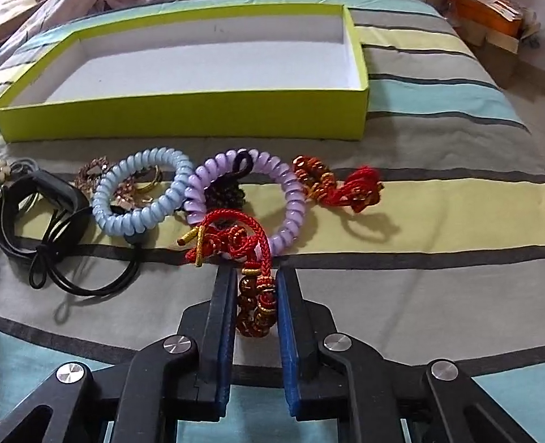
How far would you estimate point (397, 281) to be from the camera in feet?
0.46

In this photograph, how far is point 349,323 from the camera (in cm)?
13.2

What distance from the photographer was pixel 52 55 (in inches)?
10.36

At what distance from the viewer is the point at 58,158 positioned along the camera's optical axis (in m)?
0.20

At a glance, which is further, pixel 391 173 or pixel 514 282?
pixel 391 173

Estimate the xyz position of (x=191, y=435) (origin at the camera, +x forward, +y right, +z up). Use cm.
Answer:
(10.5, -2.7, -7.7)

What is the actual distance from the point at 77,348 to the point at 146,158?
0.331 feet

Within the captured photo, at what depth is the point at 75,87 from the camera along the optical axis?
0.26 meters

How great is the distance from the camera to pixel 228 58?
0.27 meters

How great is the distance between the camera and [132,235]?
6.25 inches

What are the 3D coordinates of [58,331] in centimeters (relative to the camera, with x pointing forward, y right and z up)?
(13.0, -9.5, -5.2)

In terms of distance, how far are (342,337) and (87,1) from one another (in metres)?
0.83

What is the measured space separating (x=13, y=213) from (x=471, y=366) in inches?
9.73

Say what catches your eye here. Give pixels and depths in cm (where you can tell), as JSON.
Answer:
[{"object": "pale blue spiral hair tie", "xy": [137, 197]}, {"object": "striped bedspread", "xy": [425, 291], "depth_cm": 13.7}, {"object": "tangled cord", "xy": [46, 217]}, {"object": "lilac spiral hair tie", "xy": [284, 195]}]

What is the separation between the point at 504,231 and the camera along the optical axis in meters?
0.15

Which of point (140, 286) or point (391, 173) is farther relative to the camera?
point (391, 173)

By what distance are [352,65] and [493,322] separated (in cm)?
18.7
